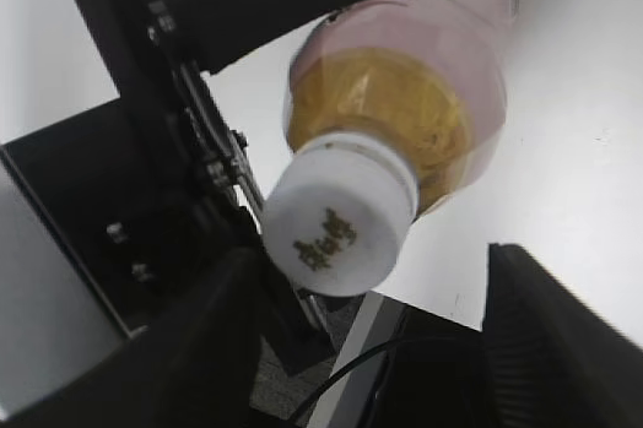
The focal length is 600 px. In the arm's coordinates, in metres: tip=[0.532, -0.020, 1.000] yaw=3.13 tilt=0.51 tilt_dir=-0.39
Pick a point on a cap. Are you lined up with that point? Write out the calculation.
Cap: at (339, 229)
Spot straight below the gripper: (373, 289)
Offset right in the picture: about -0.003 m
Offset up in the picture: about 0.014 m
Picture right, in the arm's axes = (cos(yaw), sin(yaw)) = (cos(3.13), sin(3.13)) = (-1.000, 0.012)
Picture up, in the arm's axes = (-sin(yaw), cos(yaw)) = (-0.012, -1.000)
Move = offset right * picture right + offset up * picture up = -0.003 * (-1.000, 0.012) + 0.014 * (-0.012, -1.000) = (0.003, -0.014) m
New position = tip + move = (0.532, -0.020) + (0.003, -0.014) = (0.535, -0.034) m
Distance to move = sqrt(0.003^2 + (-0.014)^2) = 0.014 m
Lined up (within 0.02 m)? 0.014 < 0.02, so yes
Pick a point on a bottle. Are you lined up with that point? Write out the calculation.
Bottle: at (409, 75)
Spot straight below the gripper: (373, 289)
Offset right in the picture: about -0.004 m
Offset up in the picture: about 0.040 m
Picture right, in the arm's axes = (cos(yaw), sin(yaw)) = (cos(3.13), sin(3.13)) = (-1.000, 0.012)
Picture up, in the arm's axes = (-sin(yaw), cos(yaw)) = (-0.012, -1.000)
Move = offset right * picture right + offset up * picture up = -0.004 * (-1.000, 0.012) + 0.040 * (-0.012, -1.000) = (0.004, -0.040) m
New position = tip + move = (0.532, -0.020) + (0.004, -0.040) = (0.536, -0.060) m
Distance to move = sqrt(0.004^2 + (-0.040)^2) = 0.040 m
Lined up (within 0.02 m)? 0.040 >= 0.02, so no
